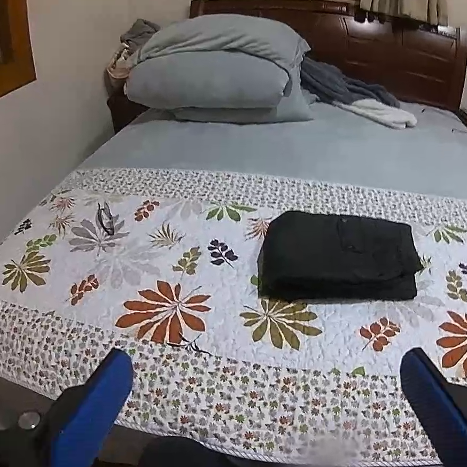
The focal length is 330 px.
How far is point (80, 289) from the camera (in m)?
0.612
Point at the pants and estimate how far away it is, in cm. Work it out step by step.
Pixel: (340, 255)
Opposite edges: (258, 256), (418, 255)
Apparent span = √((418 − 258)² + (256 − 255)²) = 160 px
Physical span ≈ 34.1 cm
Distance from the camera = focal length × physical span / apparent span = 330 × 34.1 / 160 = 70.3 cm
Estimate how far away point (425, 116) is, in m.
1.568
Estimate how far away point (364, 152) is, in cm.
116.5
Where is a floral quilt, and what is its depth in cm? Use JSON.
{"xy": [169, 279], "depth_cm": 66.3}
